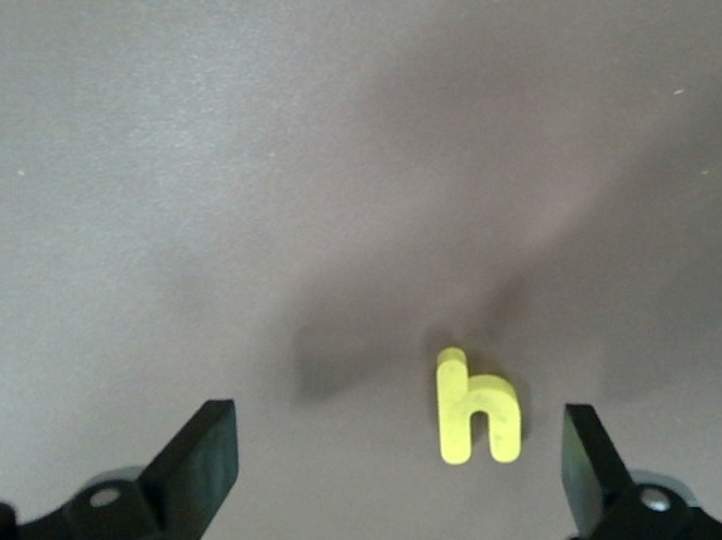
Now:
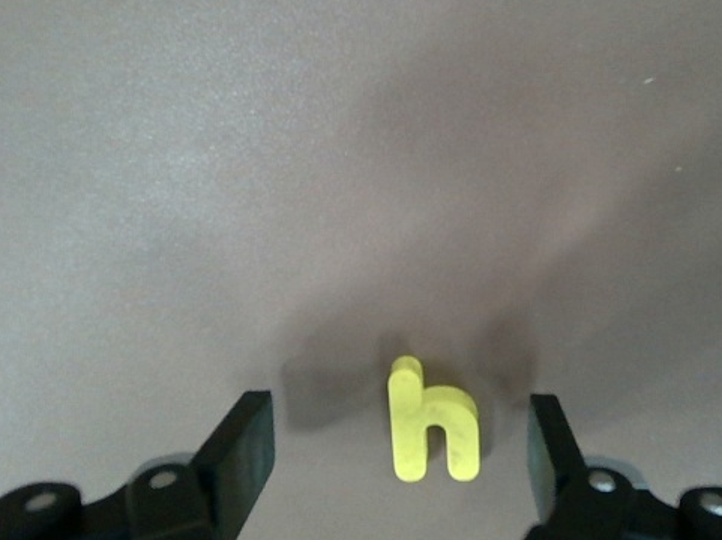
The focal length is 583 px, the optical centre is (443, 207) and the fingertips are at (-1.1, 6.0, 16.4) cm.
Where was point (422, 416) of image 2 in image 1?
[467, 403]
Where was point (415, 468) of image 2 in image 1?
[460, 452]
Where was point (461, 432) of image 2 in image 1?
[504, 417]
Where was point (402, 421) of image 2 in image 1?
[449, 409]
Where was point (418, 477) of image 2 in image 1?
[463, 460]
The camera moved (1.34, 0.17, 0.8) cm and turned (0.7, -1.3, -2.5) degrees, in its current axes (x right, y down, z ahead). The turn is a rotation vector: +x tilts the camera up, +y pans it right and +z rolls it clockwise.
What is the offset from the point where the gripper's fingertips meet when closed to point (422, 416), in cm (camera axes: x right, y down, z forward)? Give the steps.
Match in image 1: (467, 403)
Lens distortion: small
With the camera's turn undone = (467, 403) rotated by (-0.7, 1.3, 2.5) degrees = (472, 412)
Disparity in x = 472 - 422 = 50 px
Pixels from centre = 472 - 443 = 29 px
Depth = (focal length * move right - pixels from centre * move ahead) / disparity = (583 * 1.34 - 29 * 0.8) / 50 = (781.22 - 23.2) / 50 = 758.02 / 50 = 15.2 cm
Right of the camera = (x - centre x) * depth / focal length = (422 - 443) * 15.2 / 583 = -0.5 cm
Down from the camera = (y - centre y) * depth / focal length = (416 - 207) * 15.2 / 583 = 5.4 cm
Offset = (right, down, depth) - fingertips = (-0.5, 5.4, 15.2) - (-1.1, 6.0, 16.4) = (0.6, -0.6, -1.2) cm
If I closed now, would that point be between the fingertips? yes
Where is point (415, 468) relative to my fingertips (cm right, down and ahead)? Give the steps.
Match in image 1: (460, 452)
Lens distortion: small
With the camera's turn undone = (460, 452) rotated by (-0.7, 1.3, 2.5) degrees = (462, 461)
Disparity in x = 462 - 415 = 47 px
Pixels from centre = 462 - 443 = 19 px
Depth = (focal length * move right - pixels from centre * move ahead) / disparity = (583 * 1.34 - 19 * 0.8) / 47 = (781.22 - 15.2) / 47 = 766.02 / 47 = 16.3 cm
Right of the camera = (x - centre x) * depth / focal length = (415 - 443) * 16.3 / 583 = -0.8 cm
Down from the camera = (y - centre y) * depth / focal length = (468 - 207) * 16.3 / 583 = 7.3 cm
Offset = (right, down, depth) - fingertips = (-0.8, 7.3, 16.3) - (-1.1, 6.0, 16.4) = (0.3, 1.3, -0.1) cm
If I closed now, would that point be between the fingertips? maybe
